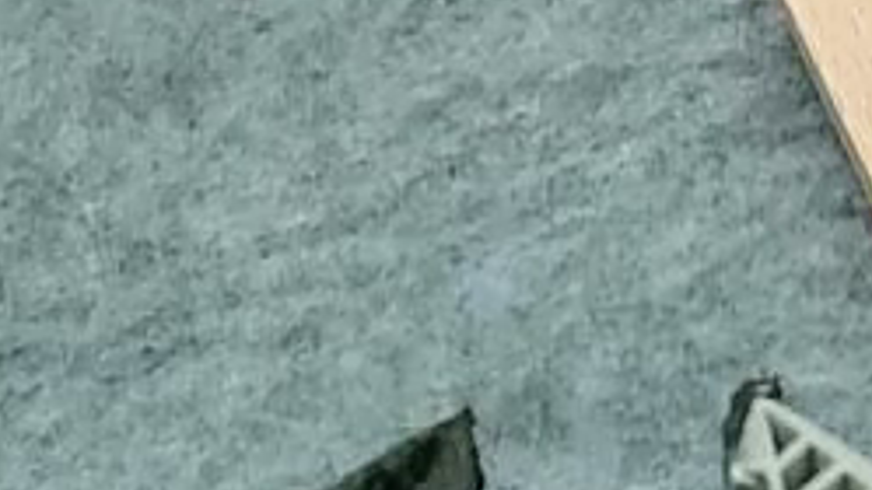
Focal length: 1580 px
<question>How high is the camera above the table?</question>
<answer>168 millimetres</answer>
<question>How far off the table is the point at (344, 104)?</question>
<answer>0 millimetres</answer>
